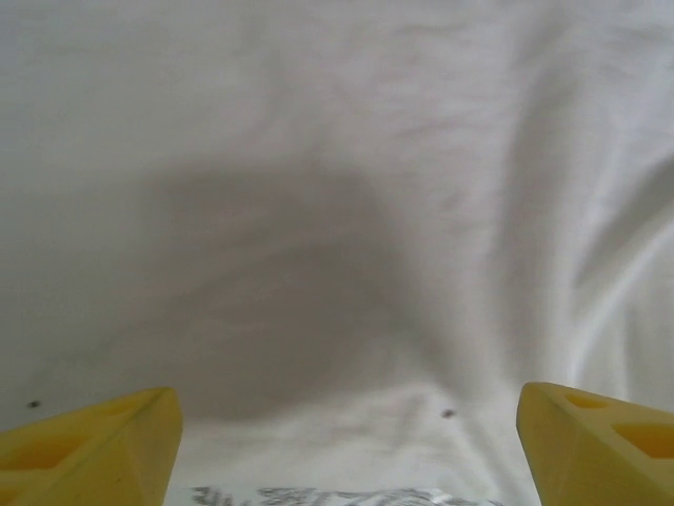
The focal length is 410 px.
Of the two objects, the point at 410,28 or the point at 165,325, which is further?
the point at 410,28

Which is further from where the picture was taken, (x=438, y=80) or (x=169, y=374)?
(x=438, y=80)

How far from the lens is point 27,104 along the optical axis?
0.440 ft

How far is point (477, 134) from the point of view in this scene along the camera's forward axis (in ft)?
0.51

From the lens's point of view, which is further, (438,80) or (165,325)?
(438,80)

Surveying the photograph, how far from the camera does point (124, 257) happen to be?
0.13 meters

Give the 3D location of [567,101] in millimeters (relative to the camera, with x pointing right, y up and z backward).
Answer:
(91, 61, -163)

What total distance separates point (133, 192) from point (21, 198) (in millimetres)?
34

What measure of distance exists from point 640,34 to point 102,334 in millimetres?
239

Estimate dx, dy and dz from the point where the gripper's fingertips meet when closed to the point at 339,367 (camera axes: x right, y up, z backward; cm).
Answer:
(-0.2, -0.5, -4.7)

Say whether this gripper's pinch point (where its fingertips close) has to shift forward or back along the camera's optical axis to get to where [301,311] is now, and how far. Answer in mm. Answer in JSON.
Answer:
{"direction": "forward", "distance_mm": 47}

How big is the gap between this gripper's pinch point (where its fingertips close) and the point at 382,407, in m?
0.05

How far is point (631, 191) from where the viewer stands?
0.539 feet

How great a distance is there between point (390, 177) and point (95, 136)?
10.2 centimetres

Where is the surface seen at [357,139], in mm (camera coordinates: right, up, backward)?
(6, 42, -150)

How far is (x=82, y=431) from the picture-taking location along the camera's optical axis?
0.232 ft

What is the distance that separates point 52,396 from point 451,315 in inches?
5.24

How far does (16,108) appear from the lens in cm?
13.4

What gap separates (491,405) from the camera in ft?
0.48

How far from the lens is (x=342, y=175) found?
14.8cm

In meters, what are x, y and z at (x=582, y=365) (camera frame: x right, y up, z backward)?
(0.091, -0.042, -0.153)

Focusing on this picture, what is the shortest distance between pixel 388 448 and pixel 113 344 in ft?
0.32

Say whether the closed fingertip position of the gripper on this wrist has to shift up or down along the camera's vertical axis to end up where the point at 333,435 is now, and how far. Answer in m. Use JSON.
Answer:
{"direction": "down", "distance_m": 0.027}

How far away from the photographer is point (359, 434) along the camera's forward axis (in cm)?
13.9

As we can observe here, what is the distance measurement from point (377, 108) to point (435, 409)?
11.1 cm
